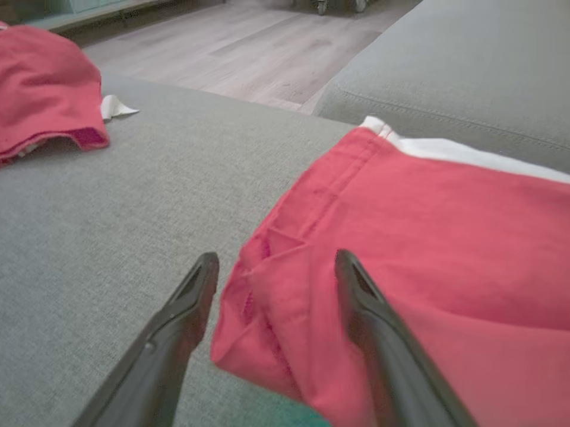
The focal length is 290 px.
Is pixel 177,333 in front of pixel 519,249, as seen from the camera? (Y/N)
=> Y
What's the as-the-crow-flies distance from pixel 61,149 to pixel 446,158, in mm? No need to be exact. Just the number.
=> 297
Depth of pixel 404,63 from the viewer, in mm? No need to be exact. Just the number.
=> 492
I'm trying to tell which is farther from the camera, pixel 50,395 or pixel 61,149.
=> pixel 61,149
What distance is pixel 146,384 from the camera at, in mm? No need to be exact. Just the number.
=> 57
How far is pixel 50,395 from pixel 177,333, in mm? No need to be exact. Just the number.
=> 103
